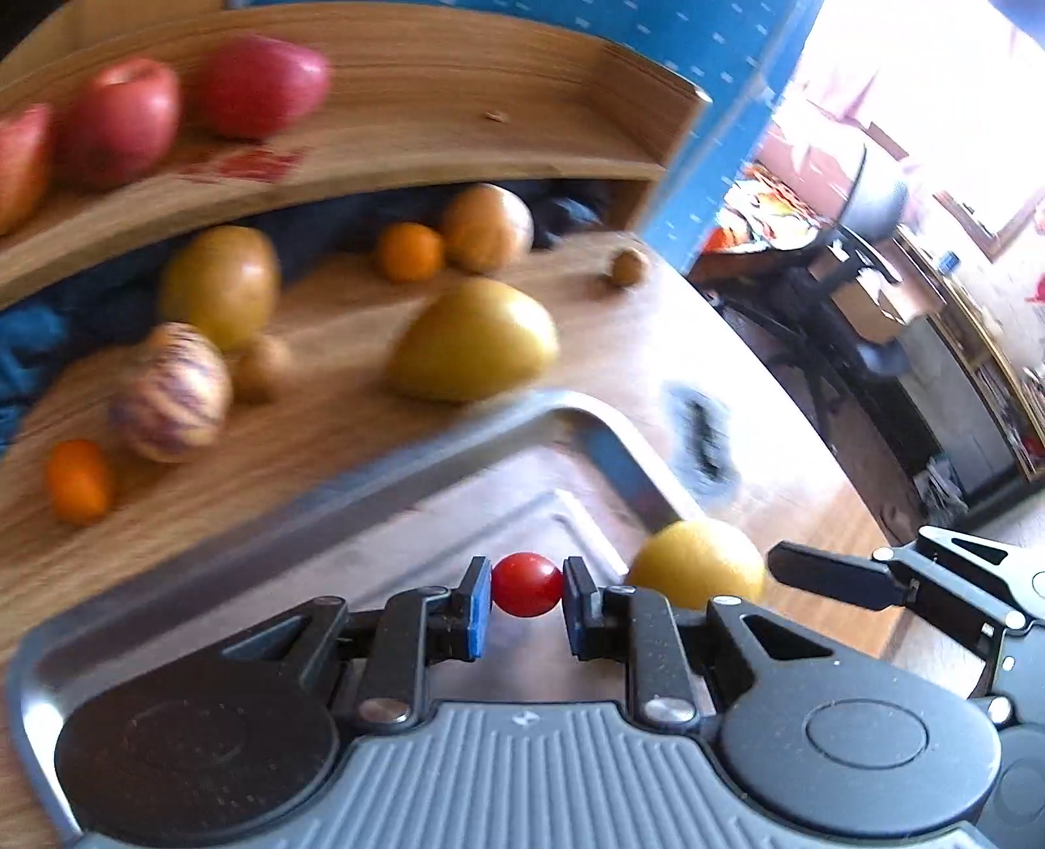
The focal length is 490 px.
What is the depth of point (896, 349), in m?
1.254
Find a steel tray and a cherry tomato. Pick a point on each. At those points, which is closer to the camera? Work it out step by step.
Steel tray: pixel (418, 451), depth ≈ 18.7 cm
Cherry tomato: pixel (526, 585), depth ≈ 13.6 cm
Compare the depths: 13.6 < 18.7
Answer: cherry tomato
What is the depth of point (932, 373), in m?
1.578
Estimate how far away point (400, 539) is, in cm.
17.8
